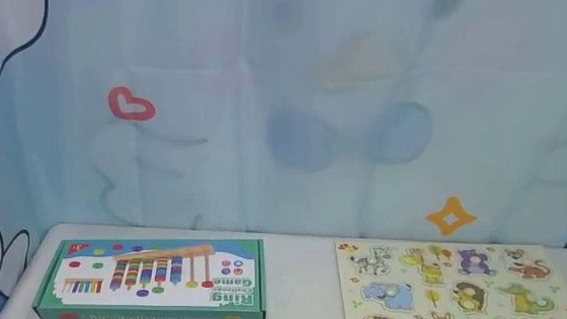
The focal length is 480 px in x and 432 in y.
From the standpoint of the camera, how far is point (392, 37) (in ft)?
1.970

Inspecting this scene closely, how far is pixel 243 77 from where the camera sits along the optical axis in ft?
2.093

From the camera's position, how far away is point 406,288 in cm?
70.4

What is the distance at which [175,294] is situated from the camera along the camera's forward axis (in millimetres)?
626

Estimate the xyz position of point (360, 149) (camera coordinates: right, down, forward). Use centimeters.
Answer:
(10.1, -1.3, 68.9)

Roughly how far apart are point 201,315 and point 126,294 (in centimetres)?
10.9

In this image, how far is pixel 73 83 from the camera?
2.069ft

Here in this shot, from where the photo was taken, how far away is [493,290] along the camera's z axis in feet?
2.314

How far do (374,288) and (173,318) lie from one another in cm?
28.7

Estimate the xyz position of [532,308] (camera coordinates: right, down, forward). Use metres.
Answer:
(0.320, 0.218, 0.686)

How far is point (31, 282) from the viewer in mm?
679

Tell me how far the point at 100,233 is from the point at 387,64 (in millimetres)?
549

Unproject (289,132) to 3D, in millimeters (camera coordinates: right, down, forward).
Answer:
(7, -40, 679)

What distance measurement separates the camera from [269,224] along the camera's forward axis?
79.1 centimetres

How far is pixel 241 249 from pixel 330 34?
341mm

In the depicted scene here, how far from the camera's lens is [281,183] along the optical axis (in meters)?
0.736
